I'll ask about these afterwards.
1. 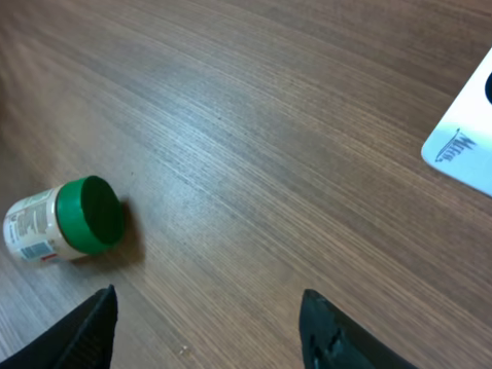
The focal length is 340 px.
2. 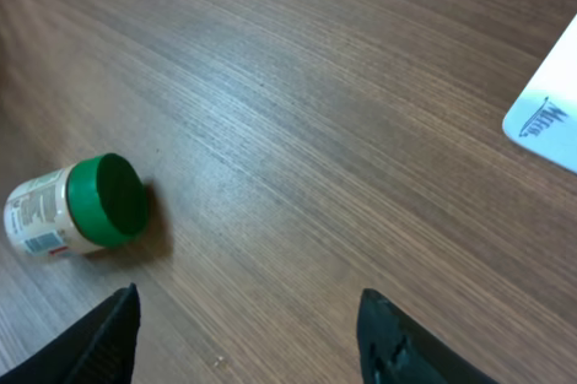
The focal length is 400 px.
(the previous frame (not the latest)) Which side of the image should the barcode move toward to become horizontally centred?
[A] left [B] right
[B]
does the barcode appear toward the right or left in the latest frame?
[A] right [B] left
[B]
